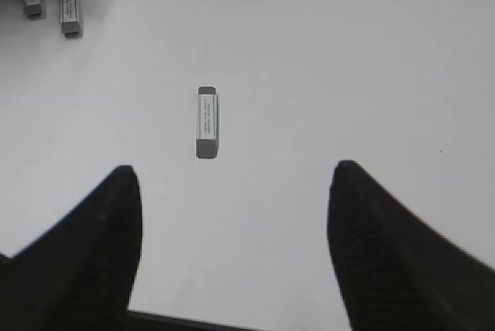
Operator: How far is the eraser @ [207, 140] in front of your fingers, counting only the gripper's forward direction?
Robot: 0.234 m
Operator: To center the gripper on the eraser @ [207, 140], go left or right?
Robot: left
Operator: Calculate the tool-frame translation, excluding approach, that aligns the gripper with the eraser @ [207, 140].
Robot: left 0.021 m, down 0.115 m
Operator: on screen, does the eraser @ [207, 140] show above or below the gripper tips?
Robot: above
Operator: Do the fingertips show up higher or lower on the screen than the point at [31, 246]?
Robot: higher
